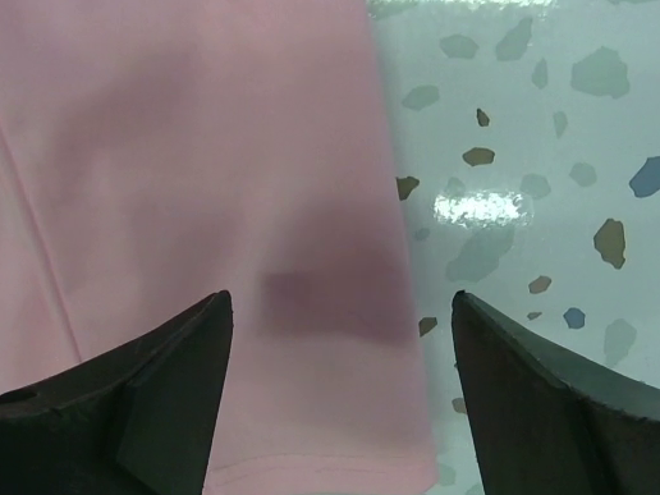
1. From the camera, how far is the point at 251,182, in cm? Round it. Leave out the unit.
17
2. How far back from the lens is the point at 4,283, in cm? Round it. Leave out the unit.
18
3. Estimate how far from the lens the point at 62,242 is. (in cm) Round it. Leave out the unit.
17
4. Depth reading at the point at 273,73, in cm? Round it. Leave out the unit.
16
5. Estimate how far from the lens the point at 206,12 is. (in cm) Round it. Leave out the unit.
15
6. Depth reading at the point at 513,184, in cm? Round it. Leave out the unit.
17
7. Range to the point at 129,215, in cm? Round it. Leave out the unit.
17
